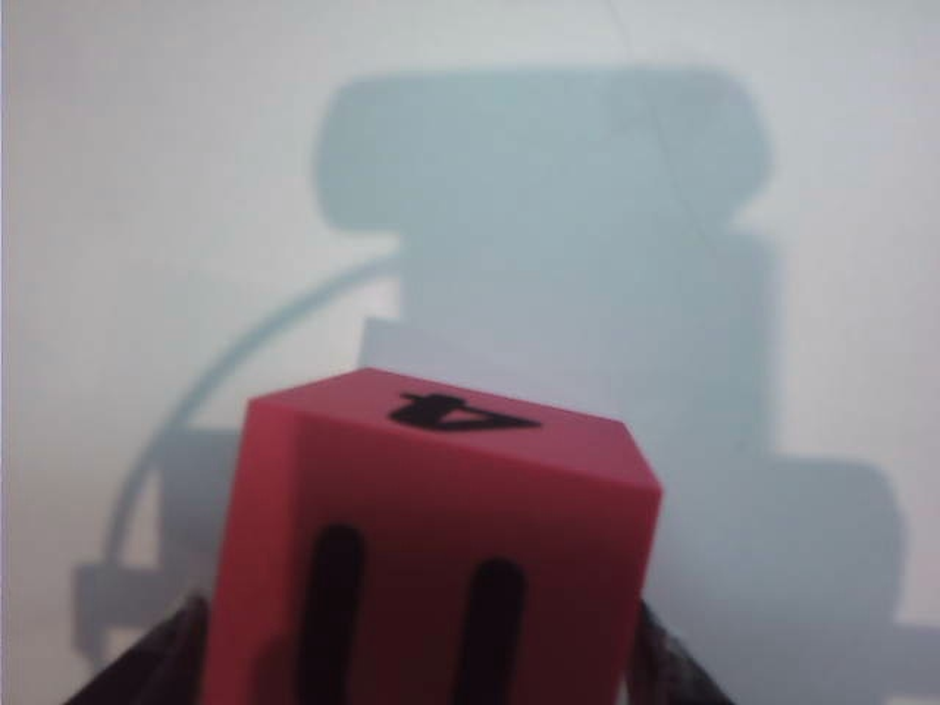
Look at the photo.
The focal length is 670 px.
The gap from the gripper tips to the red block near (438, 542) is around 0.8 in.
